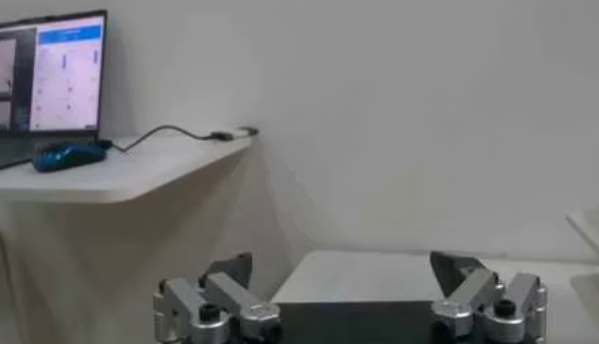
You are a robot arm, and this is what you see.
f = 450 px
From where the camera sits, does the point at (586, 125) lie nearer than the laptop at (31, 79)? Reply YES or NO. YES
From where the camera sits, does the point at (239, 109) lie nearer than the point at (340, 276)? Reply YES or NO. NO
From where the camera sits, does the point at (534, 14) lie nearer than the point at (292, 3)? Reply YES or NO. YES
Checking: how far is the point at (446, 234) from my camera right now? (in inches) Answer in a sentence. The point at (446, 234) lies at roughly 28.5 in from the camera.
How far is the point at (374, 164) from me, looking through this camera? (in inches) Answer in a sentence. The point at (374, 164) sits 29.1 in from the camera.
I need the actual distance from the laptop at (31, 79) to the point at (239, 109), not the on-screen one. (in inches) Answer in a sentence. The Euclidean distance from the laptop at (31, 79) to the point at (239, 109) measures 17.1 in.
